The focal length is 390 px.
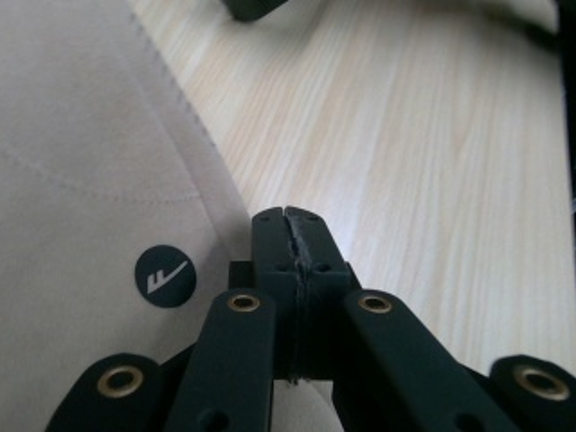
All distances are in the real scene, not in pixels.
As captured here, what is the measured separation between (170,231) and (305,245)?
0.04 meters

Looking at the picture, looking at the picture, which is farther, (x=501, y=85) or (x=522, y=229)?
(x=501, y=85)

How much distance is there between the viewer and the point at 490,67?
0.23 meters

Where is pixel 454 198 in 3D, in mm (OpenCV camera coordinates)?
(72, -7, 177)

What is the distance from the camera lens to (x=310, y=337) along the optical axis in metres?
0.08

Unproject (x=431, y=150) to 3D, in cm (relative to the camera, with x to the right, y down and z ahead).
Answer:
(6.4, -3.0, 18.4)

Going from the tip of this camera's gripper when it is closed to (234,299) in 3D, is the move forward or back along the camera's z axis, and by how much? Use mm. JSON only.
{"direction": "back", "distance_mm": 41}

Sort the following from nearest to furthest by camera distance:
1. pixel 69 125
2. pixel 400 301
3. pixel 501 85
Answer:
pixel 400 301, pixel 69 125, pixel 501 85

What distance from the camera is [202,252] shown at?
0.342 feet

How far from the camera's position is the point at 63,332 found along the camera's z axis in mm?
99

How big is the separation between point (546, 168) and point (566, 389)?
18.5 centimetres

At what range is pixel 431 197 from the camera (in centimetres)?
17.2

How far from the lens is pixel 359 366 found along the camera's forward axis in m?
0.07

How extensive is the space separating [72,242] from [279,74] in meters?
0.11

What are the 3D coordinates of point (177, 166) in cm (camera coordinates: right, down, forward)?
(-3.5, -1.6, 12.1)

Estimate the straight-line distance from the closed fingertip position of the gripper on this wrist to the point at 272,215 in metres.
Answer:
0.009

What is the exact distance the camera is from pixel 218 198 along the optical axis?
0.388ft

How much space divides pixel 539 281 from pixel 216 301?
159 mm

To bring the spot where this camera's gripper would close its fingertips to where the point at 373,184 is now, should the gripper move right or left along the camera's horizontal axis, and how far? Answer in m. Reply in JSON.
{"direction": "right", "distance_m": 0.036}

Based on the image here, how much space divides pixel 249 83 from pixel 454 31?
0.14m

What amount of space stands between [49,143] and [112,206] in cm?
2.9

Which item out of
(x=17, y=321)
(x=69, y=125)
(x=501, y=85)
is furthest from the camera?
(x=501, y=85)

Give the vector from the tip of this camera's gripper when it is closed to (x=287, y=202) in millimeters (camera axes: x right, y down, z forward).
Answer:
(1, -12, 29)

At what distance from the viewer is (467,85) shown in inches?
8.48

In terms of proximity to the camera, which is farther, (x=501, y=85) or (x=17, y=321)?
(x=501, y=85)

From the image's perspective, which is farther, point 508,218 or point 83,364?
point 508,218

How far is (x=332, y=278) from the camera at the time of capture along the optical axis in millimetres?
81
